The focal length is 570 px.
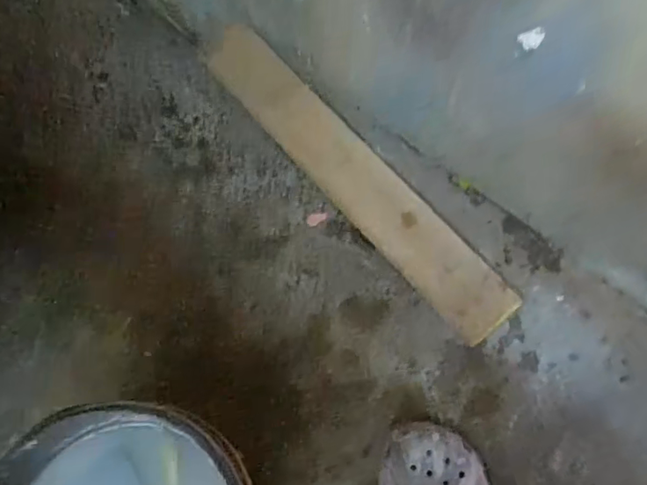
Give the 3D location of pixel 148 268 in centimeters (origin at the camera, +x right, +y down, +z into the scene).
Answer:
(-23.1, 3.4, 75.3)

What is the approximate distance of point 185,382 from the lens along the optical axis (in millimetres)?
717

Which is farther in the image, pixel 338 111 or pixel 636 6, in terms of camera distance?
pixel 338 111

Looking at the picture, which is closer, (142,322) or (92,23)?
(142,322)

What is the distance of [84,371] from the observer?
0.713 metres

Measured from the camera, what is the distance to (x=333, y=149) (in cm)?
81.7

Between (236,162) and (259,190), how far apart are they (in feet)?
0.184

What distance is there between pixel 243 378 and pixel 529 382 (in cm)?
36.2

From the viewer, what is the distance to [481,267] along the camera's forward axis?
2.458ft

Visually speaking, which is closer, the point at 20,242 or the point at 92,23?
the point at 20,242

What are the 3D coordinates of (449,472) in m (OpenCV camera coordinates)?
(0.141, 0.257, 0.640)

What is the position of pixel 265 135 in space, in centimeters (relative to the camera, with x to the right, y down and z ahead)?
(-8.6, -15.6, 83.9)

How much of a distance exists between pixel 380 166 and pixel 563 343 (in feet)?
1.107

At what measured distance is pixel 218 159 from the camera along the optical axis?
2.686ft

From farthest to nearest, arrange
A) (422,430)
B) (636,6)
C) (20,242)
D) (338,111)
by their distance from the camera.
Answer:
(338,111), (20,242), (422,430), (636,6)

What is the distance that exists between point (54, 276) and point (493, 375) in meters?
0.570

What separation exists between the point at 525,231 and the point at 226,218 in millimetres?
413

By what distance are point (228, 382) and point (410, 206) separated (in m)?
0.334

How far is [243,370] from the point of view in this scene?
0.725 metres

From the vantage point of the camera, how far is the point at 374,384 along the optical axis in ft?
2.322

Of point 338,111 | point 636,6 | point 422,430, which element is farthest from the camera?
point 338,111

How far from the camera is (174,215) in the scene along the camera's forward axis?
781 mm

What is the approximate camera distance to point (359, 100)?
81.3 cm
